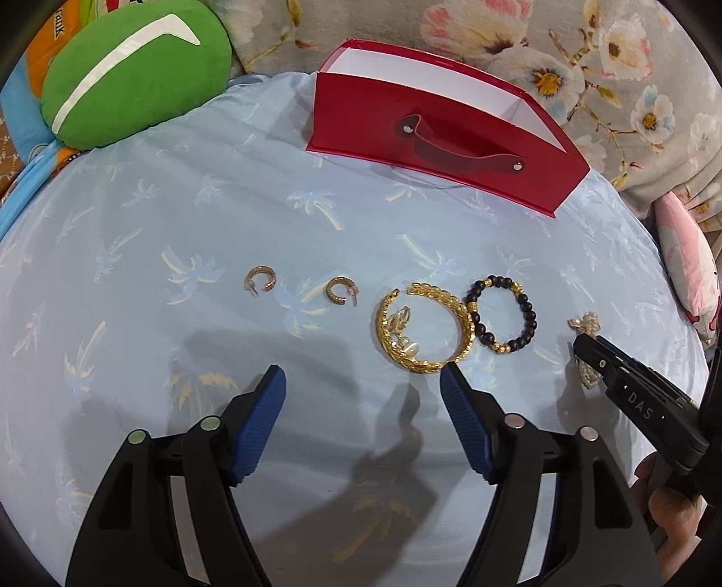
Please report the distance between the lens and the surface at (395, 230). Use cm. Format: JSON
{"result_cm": 21.0}
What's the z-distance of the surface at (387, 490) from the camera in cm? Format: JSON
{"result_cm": 10.4}
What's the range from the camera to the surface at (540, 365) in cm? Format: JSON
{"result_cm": 16.0}
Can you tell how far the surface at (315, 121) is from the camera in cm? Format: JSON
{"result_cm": 24.1}
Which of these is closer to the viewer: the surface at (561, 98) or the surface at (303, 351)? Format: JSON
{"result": "surface at (303, 351)"}
